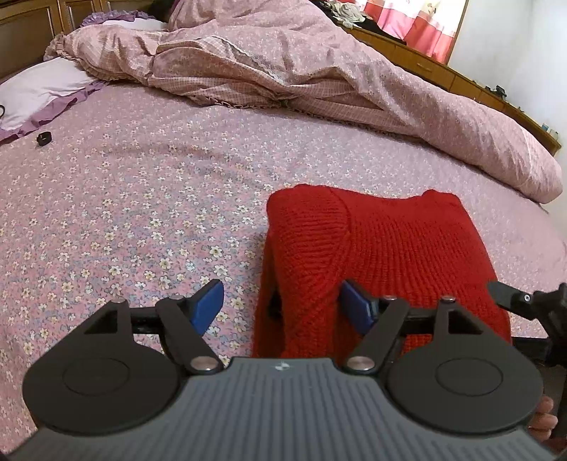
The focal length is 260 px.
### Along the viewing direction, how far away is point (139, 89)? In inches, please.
20.4 in

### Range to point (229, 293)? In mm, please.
208 mm

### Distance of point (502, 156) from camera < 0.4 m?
no

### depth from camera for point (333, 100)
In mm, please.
522 mm

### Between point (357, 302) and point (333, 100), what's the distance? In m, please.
0.509 m

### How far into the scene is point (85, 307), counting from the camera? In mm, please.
159 mm

